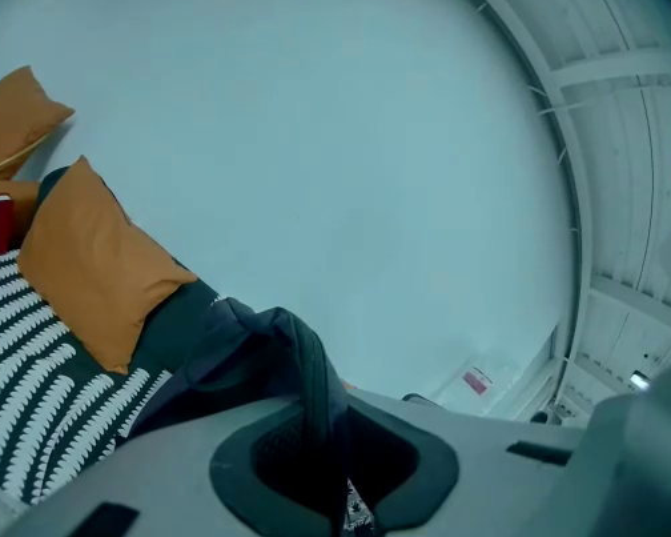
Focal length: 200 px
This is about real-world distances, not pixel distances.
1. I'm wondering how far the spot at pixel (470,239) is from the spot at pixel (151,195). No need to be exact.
About 1262 mm.
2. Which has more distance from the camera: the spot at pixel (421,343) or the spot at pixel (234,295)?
The spot at pixel (421,343) is farther.
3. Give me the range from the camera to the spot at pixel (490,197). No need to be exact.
842 mm.
